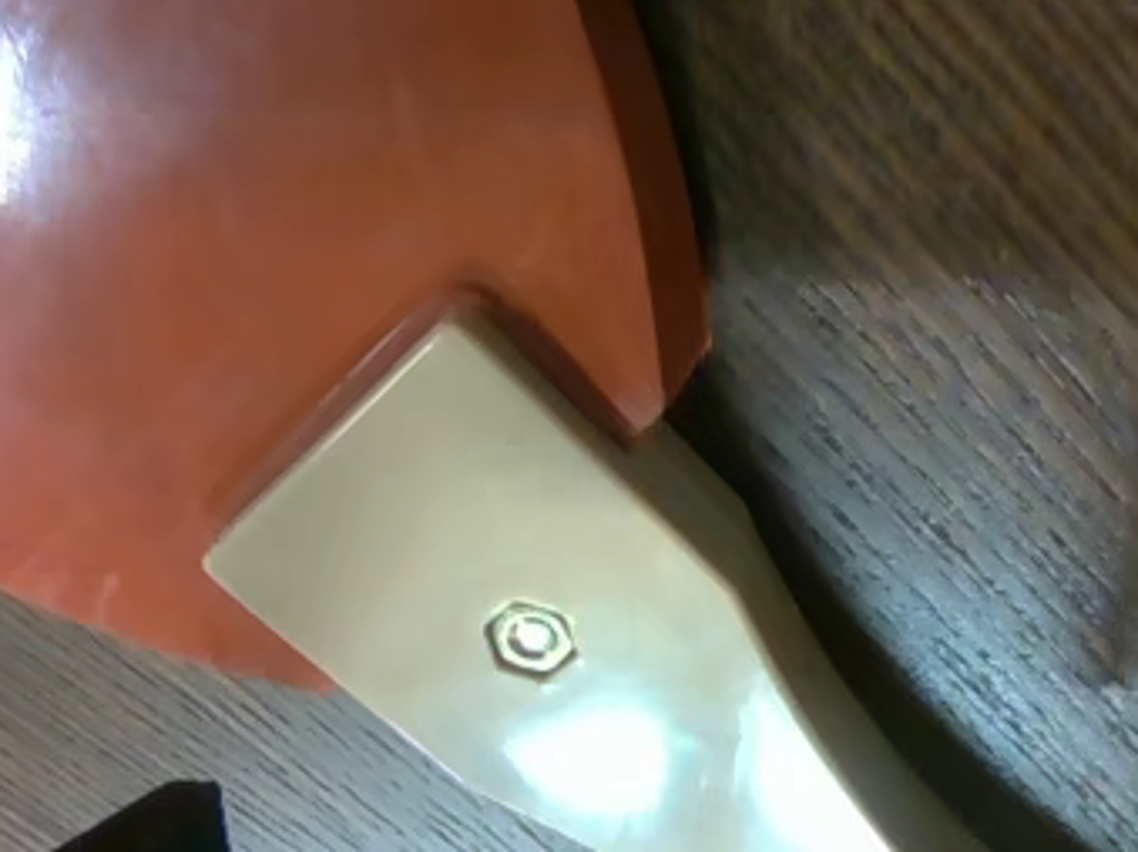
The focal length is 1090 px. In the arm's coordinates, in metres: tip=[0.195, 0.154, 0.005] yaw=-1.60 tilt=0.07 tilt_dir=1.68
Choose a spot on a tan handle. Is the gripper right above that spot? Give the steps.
Tan handle: at (595, 699)
Where the gripper would land: (683, 787)
Gap right in the image ≈ -0.007 m
Gap up in the image ≈ 0.009 m
Image right, in the arm's axes = (cos(yaw), sin(yaw)) = (cos(-1.60), sin(-1.60)) = (-0.029, -1.000)
Image up, in the arm's axes = (-sin(yaw), cos(yaw)) = (1.000, -0.029)
Move = gap right × image right + gap up × image up = -0.007 × (-0.029, -1.000) + 0.009 × (1.000, -0.029) = (0.009, 0.007) m
New position = tip + move = (0.195, 0.154) + (0.009, 0.007) = (0.204, 0.161) m
Distance to move = √(0.009² + 0.007²) = 0.011 m
Lined up (within 0.02 m)? 0.011 < 0.02, so yes
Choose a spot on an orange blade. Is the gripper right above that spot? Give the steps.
Orange blade: at (159, 192)
Where the gripper would land: (683, 787)
Gap right in the image ≈ -0.040 m
Gap up in the image ≈ 0.051 m
Image right, in the arm's axes = (cos(yaw), sin(yaw)) = (cos(-1.60), sin(-1.60)) = (-0.029, -1.000)
Image up, in the arm's axes = (-sin(yaw), cos(yaw)) = (1.000, -0.029)
Move = gap right × image right + gap up × image up = -0.040 × (-0.029, -1.000) + 0.051 × (1.000, -0.029) = (0.052, 0.039) m
New position = tip + move = (0.195, 0.154) + (0.052, 0.039) = (0.247, 0.193) m
Distance to move = √(0.052² + 0.039²) = 0.065 m
Lined up (within 0.02 m)? 0.065 ≥ 0.02, so no
